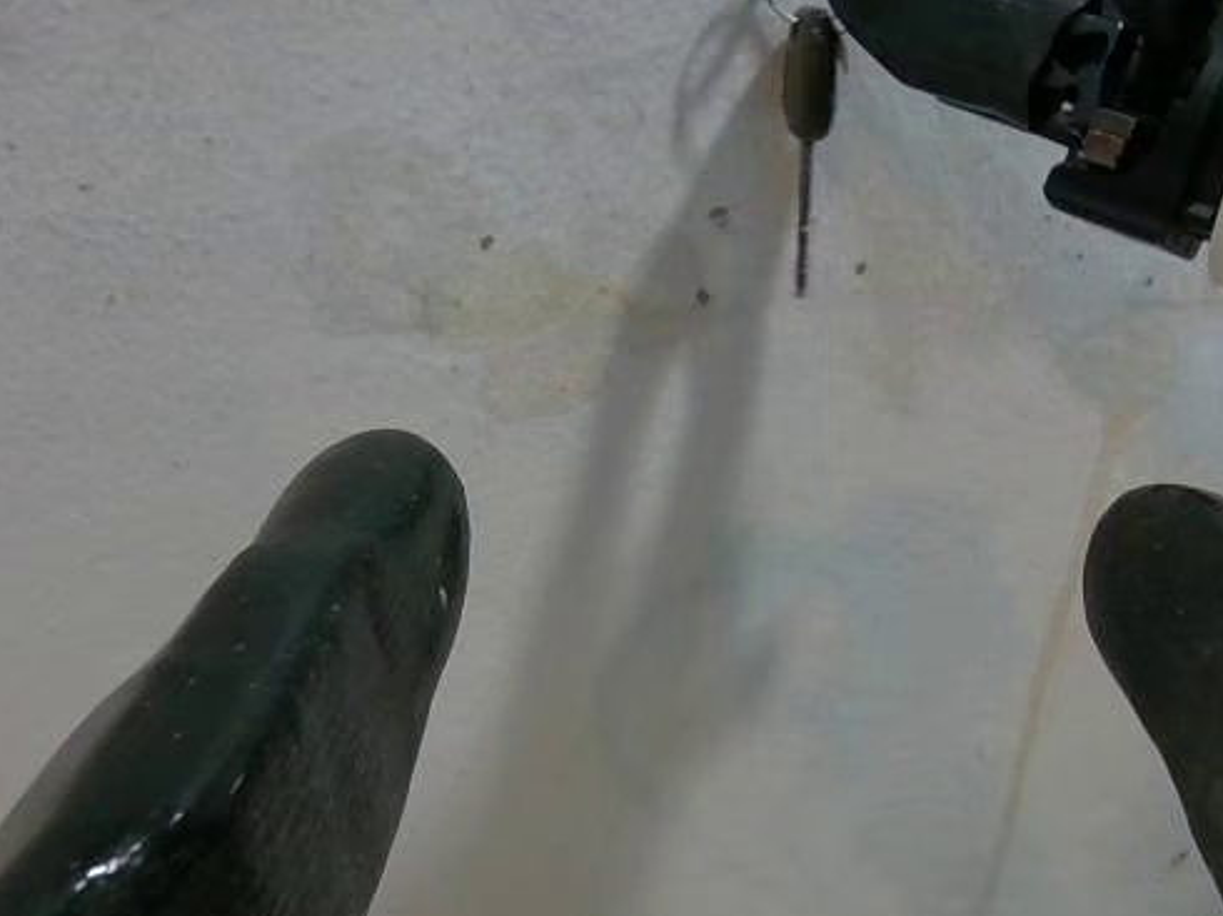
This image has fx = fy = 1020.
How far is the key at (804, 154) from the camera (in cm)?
30.0
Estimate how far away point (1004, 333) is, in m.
0.363
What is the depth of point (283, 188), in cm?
26.6
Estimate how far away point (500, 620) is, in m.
0.351
